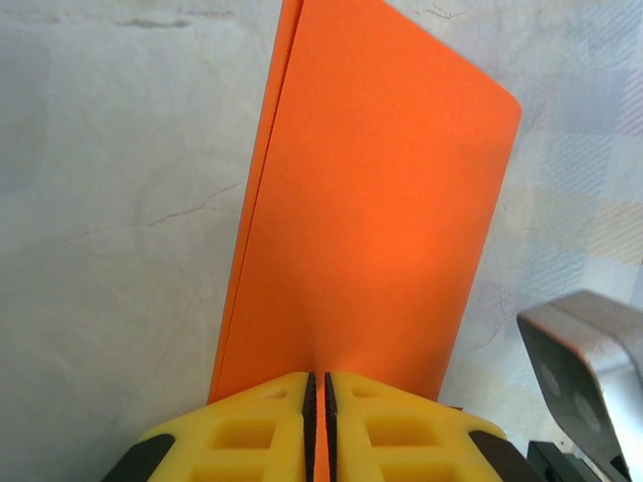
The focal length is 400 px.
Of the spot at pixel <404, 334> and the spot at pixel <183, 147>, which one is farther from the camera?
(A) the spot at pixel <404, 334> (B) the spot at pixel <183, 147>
A
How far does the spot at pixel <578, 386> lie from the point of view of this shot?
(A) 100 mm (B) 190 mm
A
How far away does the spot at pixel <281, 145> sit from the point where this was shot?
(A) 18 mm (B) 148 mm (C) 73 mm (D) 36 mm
C
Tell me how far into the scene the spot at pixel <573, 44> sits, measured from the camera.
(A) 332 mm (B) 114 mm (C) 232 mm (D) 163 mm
D
